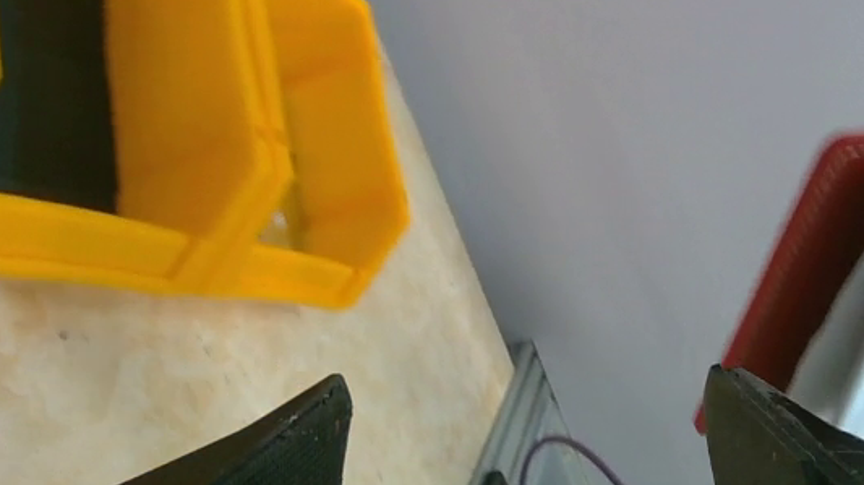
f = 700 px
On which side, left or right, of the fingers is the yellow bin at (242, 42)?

left

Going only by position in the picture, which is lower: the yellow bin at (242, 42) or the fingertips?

the fingertips

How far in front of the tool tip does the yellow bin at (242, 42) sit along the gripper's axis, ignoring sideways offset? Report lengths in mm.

189

